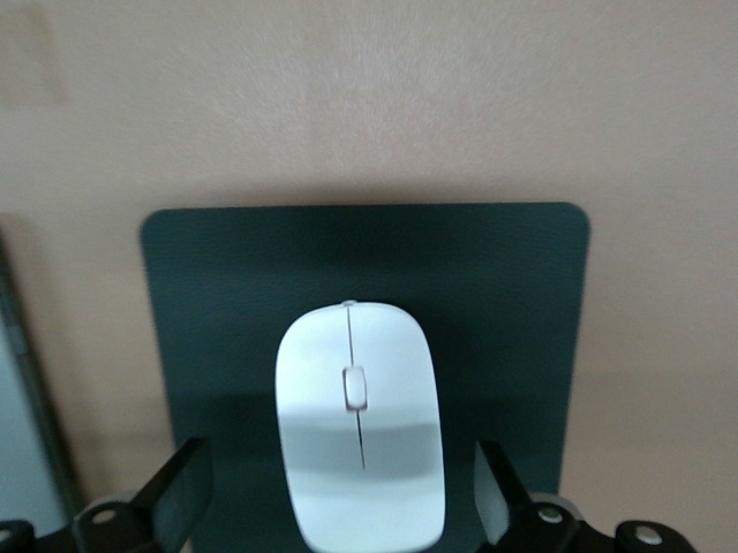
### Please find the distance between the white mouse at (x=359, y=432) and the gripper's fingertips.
About 9 millimetres

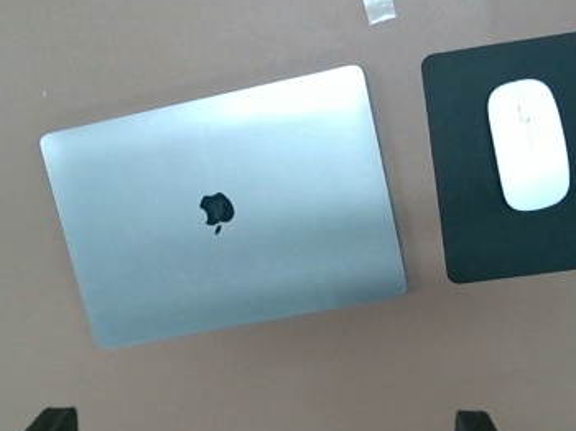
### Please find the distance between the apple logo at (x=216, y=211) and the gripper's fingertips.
About 419 millimetres

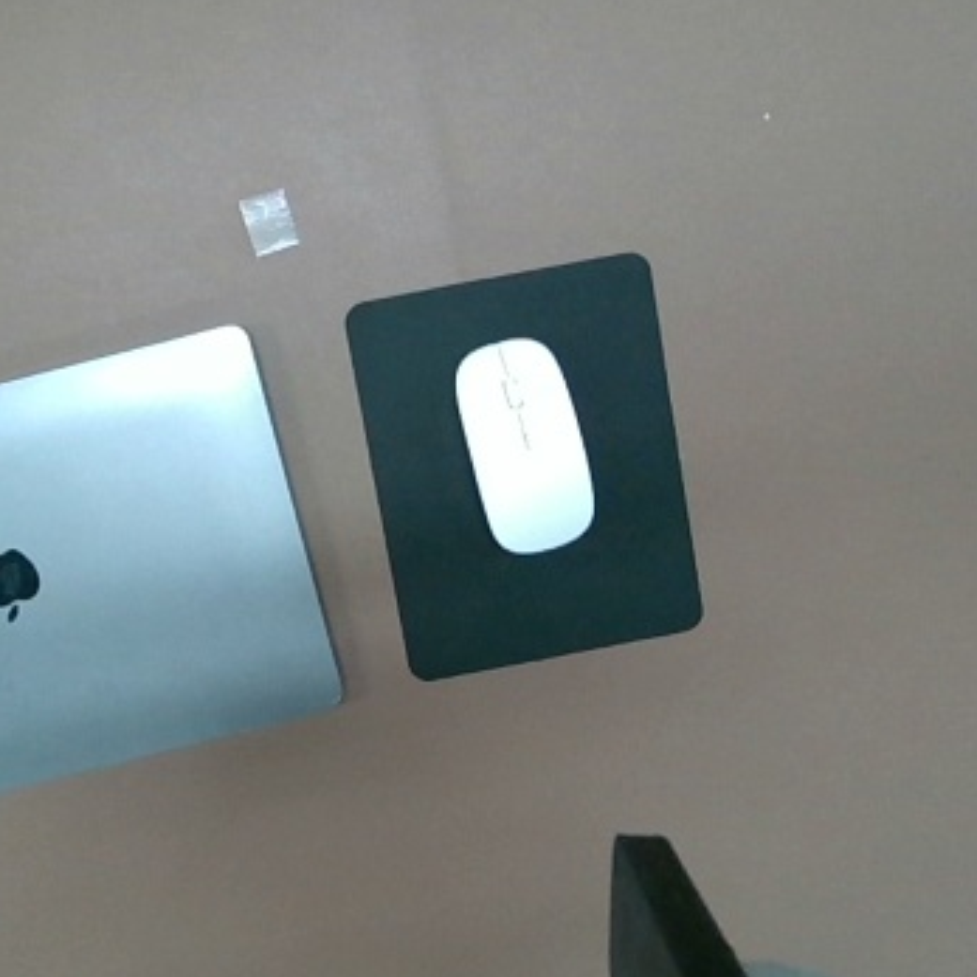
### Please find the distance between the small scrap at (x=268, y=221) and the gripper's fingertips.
About 439 millimetres

